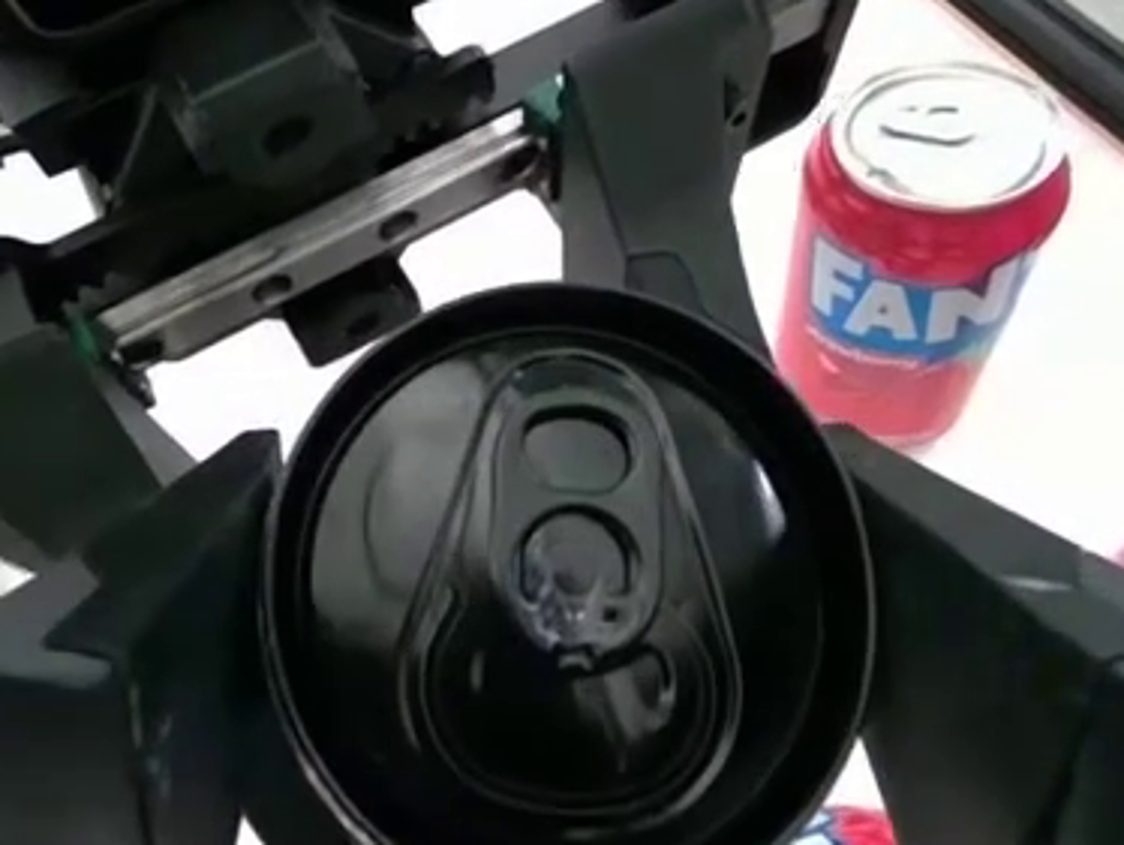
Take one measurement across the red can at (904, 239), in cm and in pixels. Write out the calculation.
True span: about 6.2 cm
Endpoints: (803, 187), (1017, 297)
Apparent span = sqrt((1017 - 803)^2 + (297 - 187)^2) = 241 px
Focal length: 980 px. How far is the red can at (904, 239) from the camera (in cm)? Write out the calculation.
Distance = focal length * true span / apparent span = 980 * 6.2 / 241 = 25.2 cm
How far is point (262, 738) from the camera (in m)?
0.090
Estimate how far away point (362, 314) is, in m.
0.154
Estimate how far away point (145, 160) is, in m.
0.124
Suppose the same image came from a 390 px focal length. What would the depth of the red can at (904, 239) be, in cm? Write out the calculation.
Distance = focal length * true span / apparent span = 390 * 6.2 / 241 = 10.0 cm
